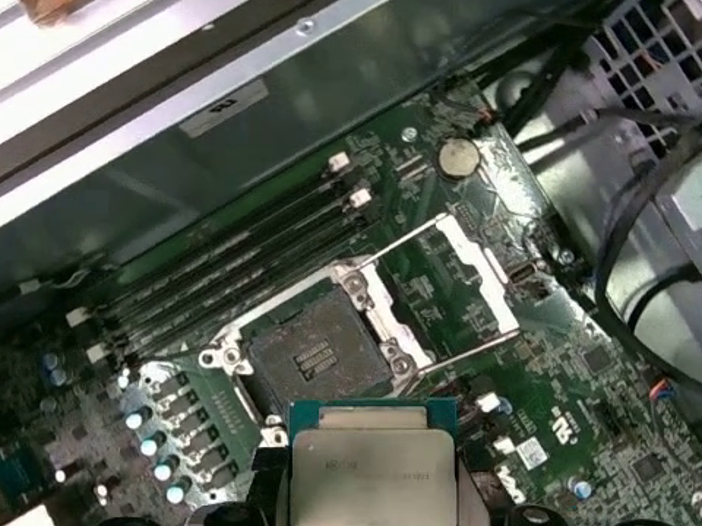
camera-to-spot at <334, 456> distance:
15.2 cm
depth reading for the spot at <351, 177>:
27.9 cm
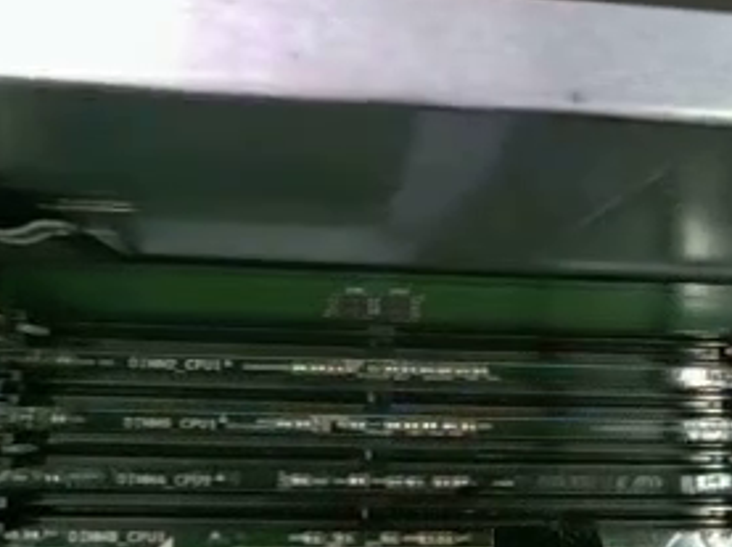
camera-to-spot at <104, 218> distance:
17.2 cm
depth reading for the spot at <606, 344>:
20.1 cm
